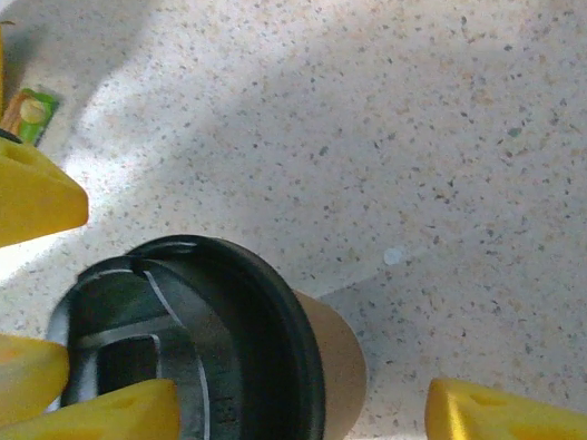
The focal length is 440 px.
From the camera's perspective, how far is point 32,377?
0.315 feet

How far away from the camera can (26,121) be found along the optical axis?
326 millimetres

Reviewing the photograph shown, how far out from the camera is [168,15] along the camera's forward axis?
0.301 metres

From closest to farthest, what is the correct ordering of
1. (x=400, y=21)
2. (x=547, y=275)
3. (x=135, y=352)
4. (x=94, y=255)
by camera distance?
(x=135, y=352)
(x=547, y=275)
(x=400, y=21)
(x=94, y=255)

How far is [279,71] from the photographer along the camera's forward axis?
0.244m

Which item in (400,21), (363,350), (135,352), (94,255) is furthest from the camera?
(94,255)

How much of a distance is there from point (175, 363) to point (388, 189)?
12.9cm

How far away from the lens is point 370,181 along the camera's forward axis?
0.668 feet

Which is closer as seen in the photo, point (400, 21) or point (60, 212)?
point (60, 212)

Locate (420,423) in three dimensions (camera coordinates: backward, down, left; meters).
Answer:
(-0.168, 0.080, -0.050)

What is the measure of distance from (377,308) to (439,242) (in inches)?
1.51

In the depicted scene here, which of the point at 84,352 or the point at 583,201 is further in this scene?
the point at 583,201

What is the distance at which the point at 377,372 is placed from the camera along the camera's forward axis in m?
0.180

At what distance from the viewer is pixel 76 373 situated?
11.3 cm

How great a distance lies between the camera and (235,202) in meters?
0.236

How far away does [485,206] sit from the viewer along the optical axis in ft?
0.582

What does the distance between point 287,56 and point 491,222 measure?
5.56 inches

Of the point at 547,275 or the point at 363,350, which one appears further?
the point at 363,350

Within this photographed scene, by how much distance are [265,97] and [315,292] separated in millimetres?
113

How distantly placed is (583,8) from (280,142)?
143 mm

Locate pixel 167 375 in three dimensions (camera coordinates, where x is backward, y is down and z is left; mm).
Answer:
(-102, 37, 30)

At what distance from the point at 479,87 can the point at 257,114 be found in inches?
4.47

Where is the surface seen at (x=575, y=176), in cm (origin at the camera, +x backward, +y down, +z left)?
(-16.5, -1.7, -10.8)
